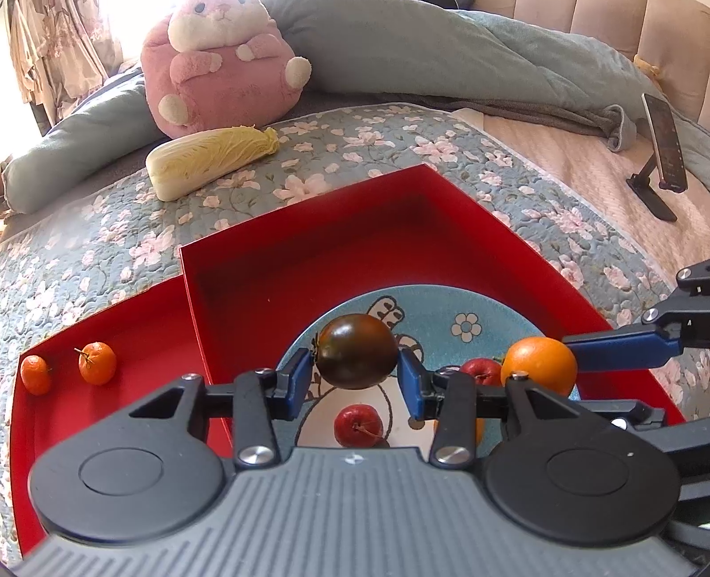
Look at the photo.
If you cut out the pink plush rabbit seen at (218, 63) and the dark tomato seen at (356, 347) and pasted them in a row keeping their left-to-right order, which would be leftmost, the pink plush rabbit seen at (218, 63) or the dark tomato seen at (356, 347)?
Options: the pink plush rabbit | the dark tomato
the pink plush rabbit

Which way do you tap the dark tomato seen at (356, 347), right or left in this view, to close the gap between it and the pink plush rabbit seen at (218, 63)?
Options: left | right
left

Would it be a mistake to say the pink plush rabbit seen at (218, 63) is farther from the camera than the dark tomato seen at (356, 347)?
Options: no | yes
no

